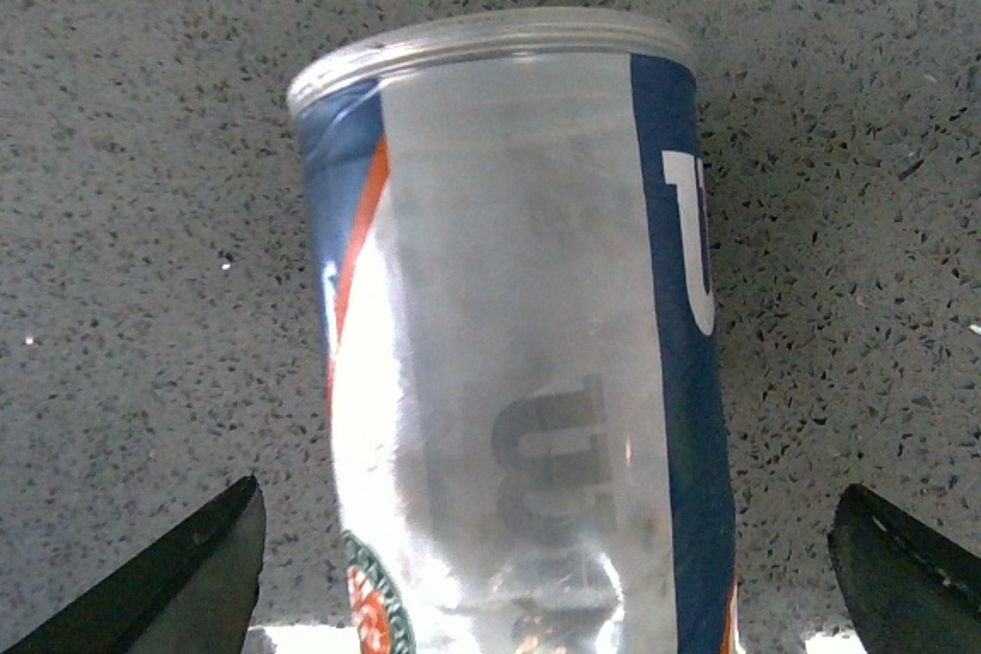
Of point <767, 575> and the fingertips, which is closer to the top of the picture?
the fingertips
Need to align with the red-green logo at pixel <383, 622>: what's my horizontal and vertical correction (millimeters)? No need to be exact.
25mm to the left / 26mm down
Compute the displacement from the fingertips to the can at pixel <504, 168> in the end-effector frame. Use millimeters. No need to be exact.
5mm to the left / 43mm up / 22mm forward
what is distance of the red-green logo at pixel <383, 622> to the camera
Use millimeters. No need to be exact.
113mm
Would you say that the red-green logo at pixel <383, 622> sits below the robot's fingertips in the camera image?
yes
